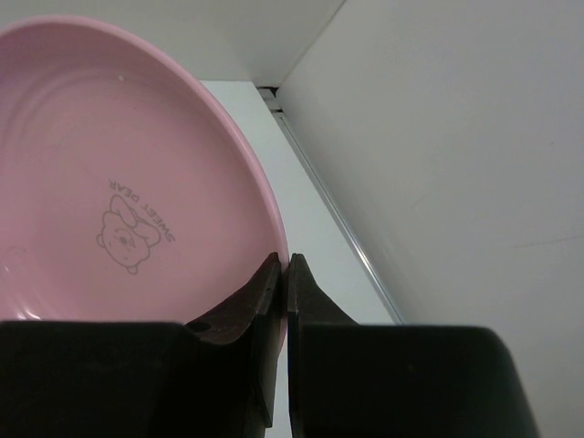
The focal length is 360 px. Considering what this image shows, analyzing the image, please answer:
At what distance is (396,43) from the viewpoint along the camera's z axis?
22.04 inches

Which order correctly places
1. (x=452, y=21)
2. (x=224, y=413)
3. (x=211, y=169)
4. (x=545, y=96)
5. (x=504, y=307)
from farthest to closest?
(x=504, y=307)
(x=452, y=21)
(x=545, y=96)
(x=211, y=169)
(x=224, y=413)

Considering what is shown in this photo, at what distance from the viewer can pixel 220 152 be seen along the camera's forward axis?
15.7cm

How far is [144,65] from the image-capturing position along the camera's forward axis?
14.8 cm

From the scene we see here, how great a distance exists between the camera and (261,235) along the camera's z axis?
0.160 meters

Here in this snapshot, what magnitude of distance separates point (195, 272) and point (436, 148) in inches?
18.81

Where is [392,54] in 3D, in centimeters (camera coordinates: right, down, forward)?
(14.8, -25.8, 56.7)

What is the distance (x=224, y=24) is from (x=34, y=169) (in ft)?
1.382

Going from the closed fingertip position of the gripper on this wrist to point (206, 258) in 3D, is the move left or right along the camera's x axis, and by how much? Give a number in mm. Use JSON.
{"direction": "left", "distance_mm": 40}

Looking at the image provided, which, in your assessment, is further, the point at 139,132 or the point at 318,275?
the point at 318,275

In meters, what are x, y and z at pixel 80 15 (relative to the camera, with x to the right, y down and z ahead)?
(-0.245, -0.225, 0.395)

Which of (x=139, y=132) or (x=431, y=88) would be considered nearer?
(x=139, y=132)

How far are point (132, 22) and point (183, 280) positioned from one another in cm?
40.2

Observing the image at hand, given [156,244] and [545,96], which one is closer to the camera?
[156,244]

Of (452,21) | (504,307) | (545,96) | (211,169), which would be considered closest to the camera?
(211,169)

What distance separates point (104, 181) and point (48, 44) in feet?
0.205

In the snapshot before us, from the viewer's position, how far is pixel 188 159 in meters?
0.163

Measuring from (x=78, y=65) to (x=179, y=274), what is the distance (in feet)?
0.348

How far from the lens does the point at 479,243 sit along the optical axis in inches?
21.31

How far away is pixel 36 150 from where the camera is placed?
0.181m

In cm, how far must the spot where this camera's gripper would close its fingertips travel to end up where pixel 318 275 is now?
40.4

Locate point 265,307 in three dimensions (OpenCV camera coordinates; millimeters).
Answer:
(-8, 23, 89)

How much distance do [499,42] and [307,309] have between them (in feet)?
1.729

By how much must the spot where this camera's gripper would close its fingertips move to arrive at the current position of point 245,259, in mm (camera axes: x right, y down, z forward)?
(-19, 1, 18)

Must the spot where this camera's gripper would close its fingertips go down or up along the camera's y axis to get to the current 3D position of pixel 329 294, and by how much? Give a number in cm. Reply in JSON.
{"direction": "down", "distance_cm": 9.8}

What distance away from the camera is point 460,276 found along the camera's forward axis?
0.573m

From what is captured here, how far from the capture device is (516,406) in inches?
1.16
